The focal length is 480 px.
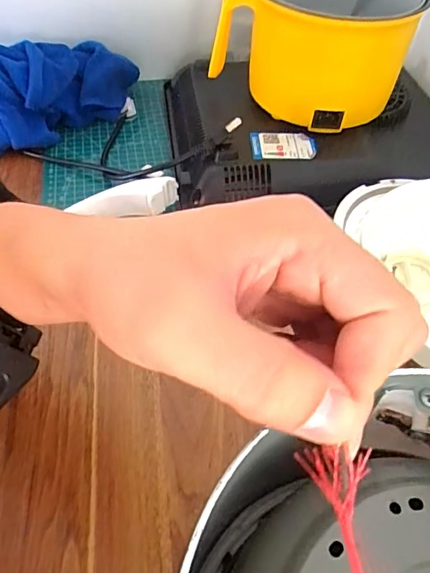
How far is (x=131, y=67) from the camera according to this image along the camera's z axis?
1.947 ft

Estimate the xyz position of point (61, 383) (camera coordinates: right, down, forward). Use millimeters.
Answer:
(-119, 73, 373)

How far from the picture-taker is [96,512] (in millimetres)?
318

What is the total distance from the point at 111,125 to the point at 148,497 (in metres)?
0.425

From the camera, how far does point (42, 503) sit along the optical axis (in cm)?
32.1

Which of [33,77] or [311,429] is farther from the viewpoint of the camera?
[33,77]

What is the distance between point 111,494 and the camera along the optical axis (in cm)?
32.4

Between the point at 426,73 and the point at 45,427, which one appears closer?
the point at 45,427

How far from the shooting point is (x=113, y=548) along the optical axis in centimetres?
30.6

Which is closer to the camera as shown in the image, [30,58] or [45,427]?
[45,427]

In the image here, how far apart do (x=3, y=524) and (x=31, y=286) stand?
0.190m

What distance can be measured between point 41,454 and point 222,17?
1.371ft

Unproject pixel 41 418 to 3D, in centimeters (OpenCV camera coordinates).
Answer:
(-12.7, 9.5, 35.7)

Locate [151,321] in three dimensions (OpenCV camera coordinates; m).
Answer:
(-0.018, 0.010, 0.138)

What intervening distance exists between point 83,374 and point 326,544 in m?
0.235

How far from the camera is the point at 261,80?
1.630 feet

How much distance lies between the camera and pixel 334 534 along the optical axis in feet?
0.625

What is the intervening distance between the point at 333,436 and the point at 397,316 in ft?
0.129

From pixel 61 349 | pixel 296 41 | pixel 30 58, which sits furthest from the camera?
pixel 30 58

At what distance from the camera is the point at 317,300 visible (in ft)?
0.518

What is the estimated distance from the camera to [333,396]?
0.138m

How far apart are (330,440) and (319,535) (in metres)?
0.072

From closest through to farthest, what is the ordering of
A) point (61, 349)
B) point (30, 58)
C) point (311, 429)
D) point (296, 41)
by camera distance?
point (311, 429)
point (61, 349)
point (296, 41)
point (30, 58)
